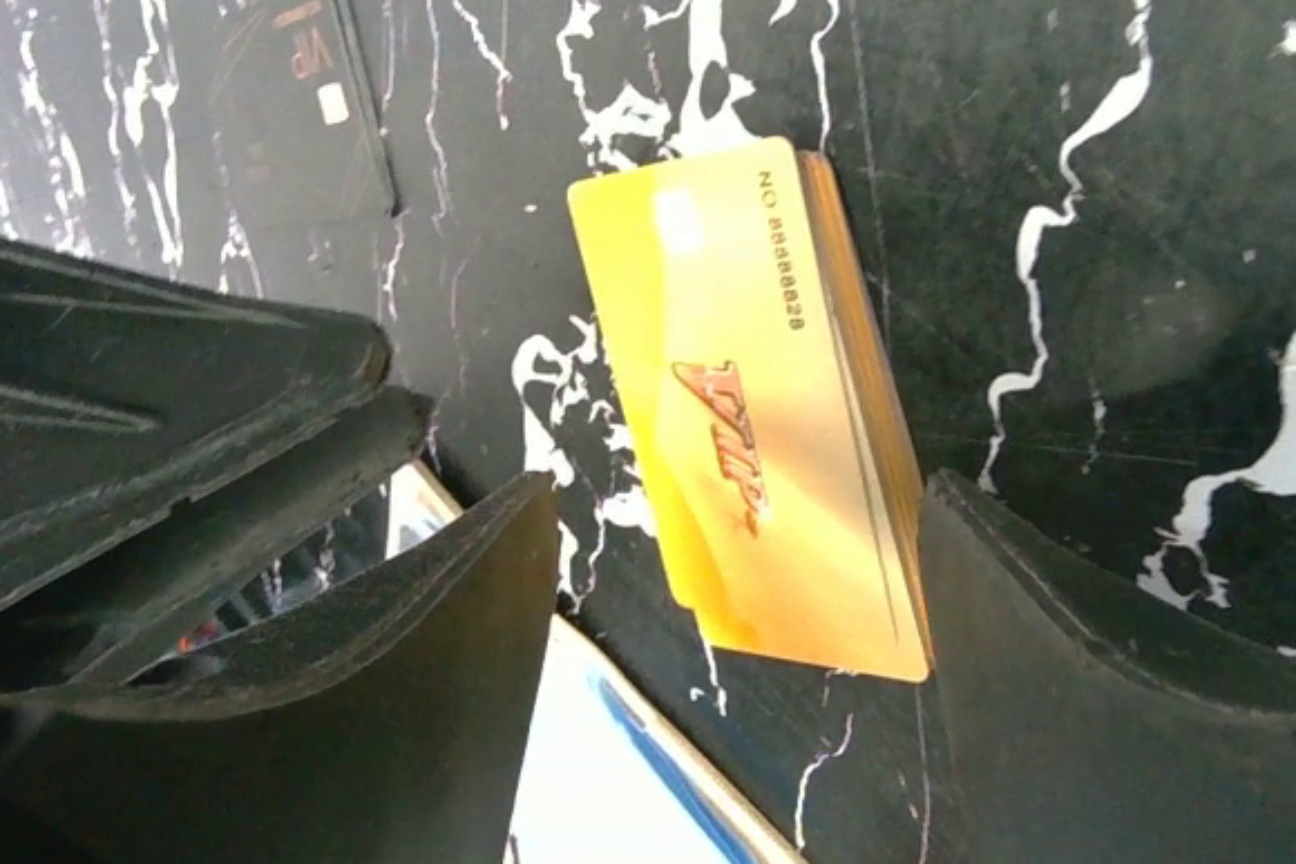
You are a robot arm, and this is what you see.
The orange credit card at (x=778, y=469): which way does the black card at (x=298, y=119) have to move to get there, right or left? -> right
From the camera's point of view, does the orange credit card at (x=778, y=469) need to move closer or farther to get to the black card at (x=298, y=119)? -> farther
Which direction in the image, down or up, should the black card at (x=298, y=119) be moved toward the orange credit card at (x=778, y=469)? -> down
